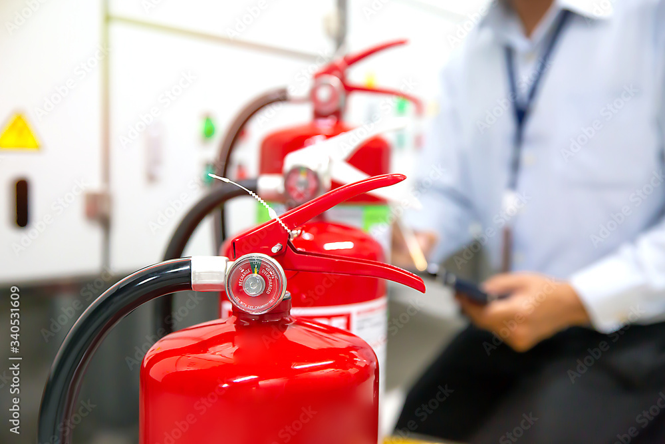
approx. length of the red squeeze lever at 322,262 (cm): 13
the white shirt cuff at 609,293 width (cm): 8
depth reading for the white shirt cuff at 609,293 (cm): 78
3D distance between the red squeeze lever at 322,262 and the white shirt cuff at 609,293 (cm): 49
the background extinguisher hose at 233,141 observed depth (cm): 66
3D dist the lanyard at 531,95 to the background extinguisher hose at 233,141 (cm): 45
